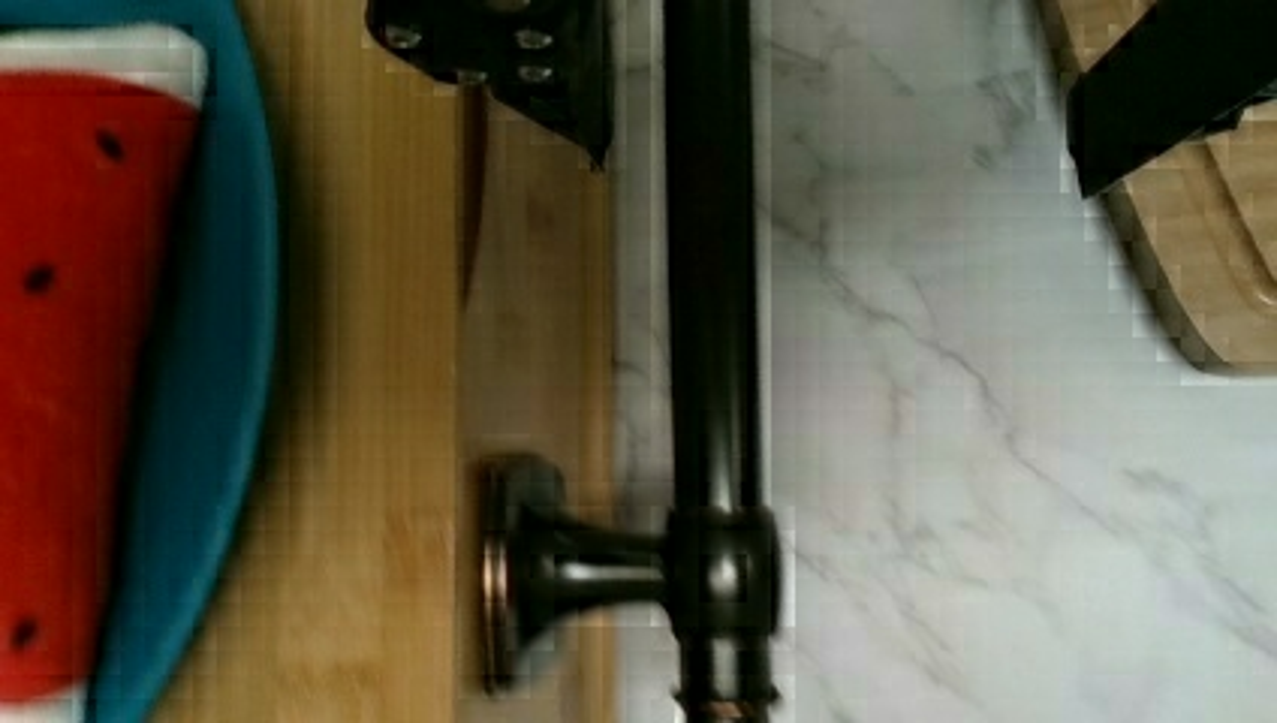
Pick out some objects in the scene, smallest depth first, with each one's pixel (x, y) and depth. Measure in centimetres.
1. red watermelon slice: [97, 128]; 16.0 cm
2. blue plate: [200, 414]; 17.2 cm
3. wooden cutting board: [447, 305]; 18.2 cm
4. wooden cutting board: [1197, 227]; 26.1 cm

